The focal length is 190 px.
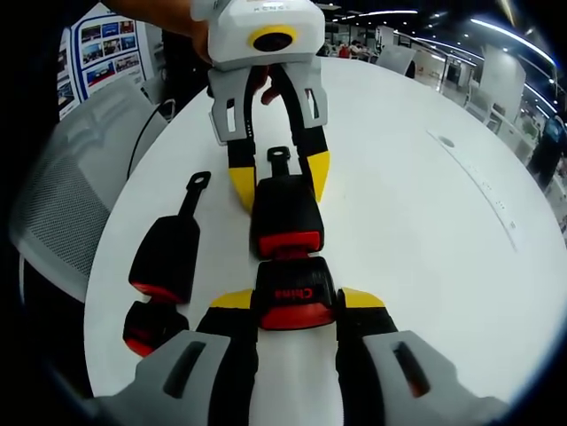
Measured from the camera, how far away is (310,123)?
0.15 meters

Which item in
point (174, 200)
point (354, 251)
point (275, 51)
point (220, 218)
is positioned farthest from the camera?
point (174, 200)

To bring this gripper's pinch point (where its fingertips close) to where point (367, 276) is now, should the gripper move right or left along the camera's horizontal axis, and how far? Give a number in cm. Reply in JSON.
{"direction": "right", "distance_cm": 5.6}

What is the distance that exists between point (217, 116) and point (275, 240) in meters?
0.11

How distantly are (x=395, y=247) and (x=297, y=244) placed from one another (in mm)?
89

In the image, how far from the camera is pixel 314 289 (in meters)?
0.10

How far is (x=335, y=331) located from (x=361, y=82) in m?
0.73

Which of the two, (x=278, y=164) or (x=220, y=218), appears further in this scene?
(x=278, y=164)

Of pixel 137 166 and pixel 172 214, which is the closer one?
pixel 172 214

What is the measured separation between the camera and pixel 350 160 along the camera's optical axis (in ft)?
0.73

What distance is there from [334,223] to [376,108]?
0.35 m

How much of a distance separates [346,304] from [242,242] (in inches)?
3.99

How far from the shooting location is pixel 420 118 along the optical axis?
1.116 feet

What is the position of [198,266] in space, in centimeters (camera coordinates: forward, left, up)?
(14.0, 7.7, -4.9)

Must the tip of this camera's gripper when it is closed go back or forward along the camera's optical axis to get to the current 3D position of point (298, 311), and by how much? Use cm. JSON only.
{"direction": "back", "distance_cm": 2.7}

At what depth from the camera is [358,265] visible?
0.448 ft

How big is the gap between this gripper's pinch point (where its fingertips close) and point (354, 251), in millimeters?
59

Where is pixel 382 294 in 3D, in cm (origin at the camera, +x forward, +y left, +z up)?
(11.9, -7.0, -6.4)

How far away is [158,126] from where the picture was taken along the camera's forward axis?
344 mm

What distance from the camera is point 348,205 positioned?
17.6 cm

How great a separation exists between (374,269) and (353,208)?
6.4 cm

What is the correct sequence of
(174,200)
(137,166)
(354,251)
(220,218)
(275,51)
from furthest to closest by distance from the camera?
1. (137,166)
2. (174,200)
3. (220,218)
4. (354,251)
5. (275,51)

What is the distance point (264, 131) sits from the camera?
28.1cm

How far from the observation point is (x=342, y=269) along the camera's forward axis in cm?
13.6

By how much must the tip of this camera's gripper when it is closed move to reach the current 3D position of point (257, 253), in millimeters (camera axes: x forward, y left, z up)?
(11, 28, 29)

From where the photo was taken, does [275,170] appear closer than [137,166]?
Yes

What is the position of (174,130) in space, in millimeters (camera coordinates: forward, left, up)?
(338, 261, 179)
